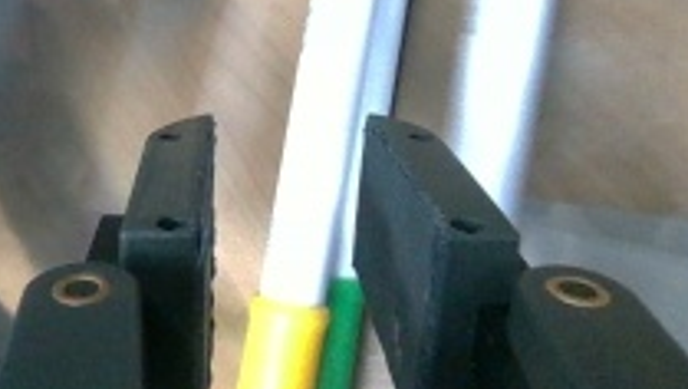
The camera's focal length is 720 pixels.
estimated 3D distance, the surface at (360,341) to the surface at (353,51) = 7.4 cm
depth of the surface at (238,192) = 19.8 cm
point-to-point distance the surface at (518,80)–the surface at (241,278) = 8.9 cm
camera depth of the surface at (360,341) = 18.6 cm
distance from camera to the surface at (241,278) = 19.7 cm
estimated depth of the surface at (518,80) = 16.0 cm
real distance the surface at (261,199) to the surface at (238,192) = 0.7 cm
